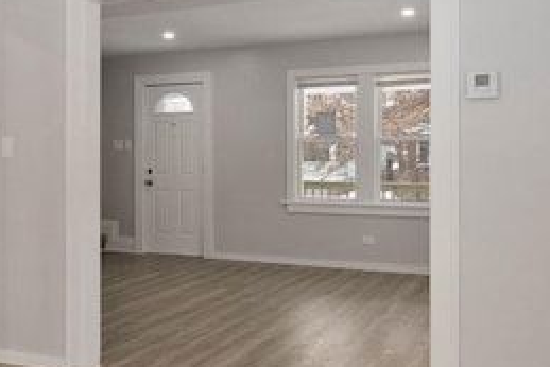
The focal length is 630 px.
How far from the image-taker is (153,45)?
7.22 metres

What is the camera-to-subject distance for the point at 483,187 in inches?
102

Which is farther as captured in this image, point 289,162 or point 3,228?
point 289,162

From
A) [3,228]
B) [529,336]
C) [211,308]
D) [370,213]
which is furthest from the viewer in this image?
[370,213]

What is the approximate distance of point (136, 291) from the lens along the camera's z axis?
18.5 feet

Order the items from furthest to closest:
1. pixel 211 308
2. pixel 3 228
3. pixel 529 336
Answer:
1. pixel 211 308
2. pixel 3 228
3. pixel 529 336

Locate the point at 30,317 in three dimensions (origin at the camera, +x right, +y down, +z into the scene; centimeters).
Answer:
(-139, 76, 356)

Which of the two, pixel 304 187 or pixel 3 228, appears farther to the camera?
pixel 304 187

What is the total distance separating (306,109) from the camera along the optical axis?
7.27m

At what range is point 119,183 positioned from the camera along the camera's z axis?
26.8 ft

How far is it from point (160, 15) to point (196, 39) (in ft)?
3.85

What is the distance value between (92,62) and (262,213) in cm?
412

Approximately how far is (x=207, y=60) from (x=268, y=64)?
2.66 ft

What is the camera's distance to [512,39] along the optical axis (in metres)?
2.53

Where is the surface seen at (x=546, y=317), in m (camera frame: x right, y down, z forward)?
(1.07, 0.53, 2.50)

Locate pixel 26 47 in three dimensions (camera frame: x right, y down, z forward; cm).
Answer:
(-141, -77, 355)

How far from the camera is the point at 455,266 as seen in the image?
263cm

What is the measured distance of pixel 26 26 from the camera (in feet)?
11.6

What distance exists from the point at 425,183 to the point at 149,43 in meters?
3.40

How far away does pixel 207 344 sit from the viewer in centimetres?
403

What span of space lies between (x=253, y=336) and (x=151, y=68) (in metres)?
4.66

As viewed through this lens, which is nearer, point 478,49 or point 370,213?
point 478,49

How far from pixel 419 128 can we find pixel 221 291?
278cm
